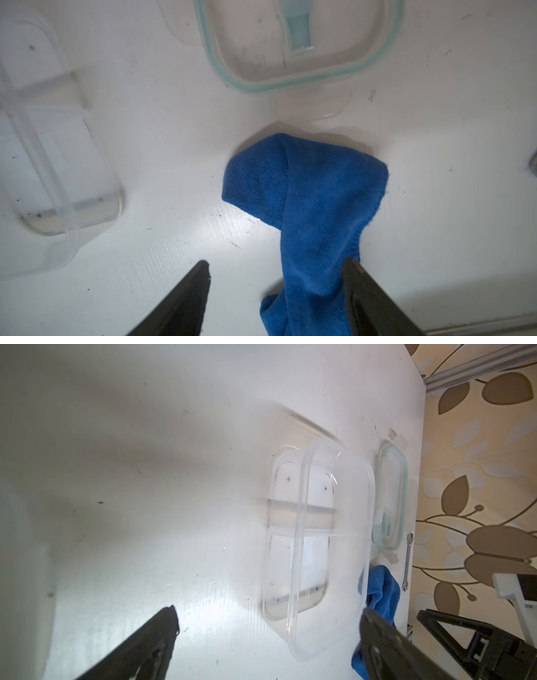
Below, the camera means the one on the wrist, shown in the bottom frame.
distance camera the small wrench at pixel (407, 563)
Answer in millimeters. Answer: 523 millimeters
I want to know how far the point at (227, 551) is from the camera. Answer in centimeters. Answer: 17.6 centimeters
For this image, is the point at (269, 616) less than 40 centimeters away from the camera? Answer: yep
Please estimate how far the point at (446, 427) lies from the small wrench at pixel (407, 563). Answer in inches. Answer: 16.0 inches
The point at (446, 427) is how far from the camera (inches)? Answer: 22.3 inches
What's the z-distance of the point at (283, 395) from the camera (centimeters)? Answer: 20.9 centimeters
